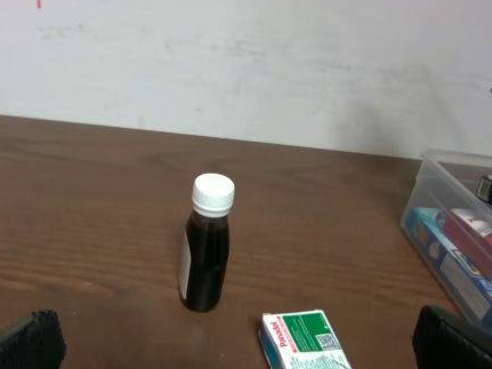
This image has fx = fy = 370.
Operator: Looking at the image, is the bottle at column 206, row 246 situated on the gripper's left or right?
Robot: Going by the photo, left.
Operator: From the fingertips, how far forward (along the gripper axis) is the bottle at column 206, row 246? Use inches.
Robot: 6.3 in.
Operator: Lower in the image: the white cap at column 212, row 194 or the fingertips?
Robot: In the image, the fingertips appear lower than the white cap at column 212, row 194.
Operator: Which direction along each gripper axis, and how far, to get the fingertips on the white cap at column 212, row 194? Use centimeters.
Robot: Move 1.1 cm to the left, 4.2 cm down and 16.2 cm forward.
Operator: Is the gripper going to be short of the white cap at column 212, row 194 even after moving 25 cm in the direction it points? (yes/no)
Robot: No
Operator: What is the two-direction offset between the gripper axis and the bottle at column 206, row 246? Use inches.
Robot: To line the gripper up with the bottle at column 206, row 246 in its own frame, it should move 0.6 in to the left and 3.3 in down.
